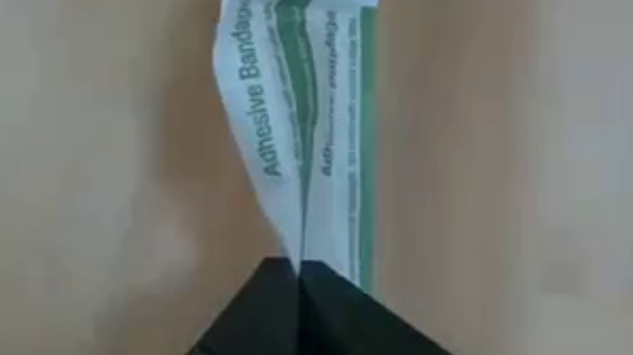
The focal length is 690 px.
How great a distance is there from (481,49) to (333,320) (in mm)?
91

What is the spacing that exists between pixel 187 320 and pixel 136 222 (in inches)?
0.78

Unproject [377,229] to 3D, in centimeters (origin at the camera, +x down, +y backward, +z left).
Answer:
(1.0, -13.9, -1.2)

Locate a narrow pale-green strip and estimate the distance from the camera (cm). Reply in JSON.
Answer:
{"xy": [303, 83], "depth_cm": 11.8}

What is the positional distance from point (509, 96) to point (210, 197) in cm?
7.1

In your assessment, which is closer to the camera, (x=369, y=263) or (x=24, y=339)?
(x=24, y=339)

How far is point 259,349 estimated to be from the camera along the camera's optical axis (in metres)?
0.074

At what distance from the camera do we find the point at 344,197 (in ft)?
0.394

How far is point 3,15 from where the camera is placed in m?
0.118

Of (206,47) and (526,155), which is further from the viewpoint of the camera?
(526,155)

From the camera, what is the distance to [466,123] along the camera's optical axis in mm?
151

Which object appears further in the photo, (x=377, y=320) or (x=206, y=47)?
(x=206, y=47)

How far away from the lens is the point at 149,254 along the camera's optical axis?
122 mm

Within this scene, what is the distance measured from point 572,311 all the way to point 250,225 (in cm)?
7.3

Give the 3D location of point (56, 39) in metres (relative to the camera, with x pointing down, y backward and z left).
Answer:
(-0.026, -0.121, 0.048)

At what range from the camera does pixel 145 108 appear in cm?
12.5

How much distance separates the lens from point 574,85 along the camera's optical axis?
0.537ft

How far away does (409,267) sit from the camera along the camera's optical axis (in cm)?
14.1
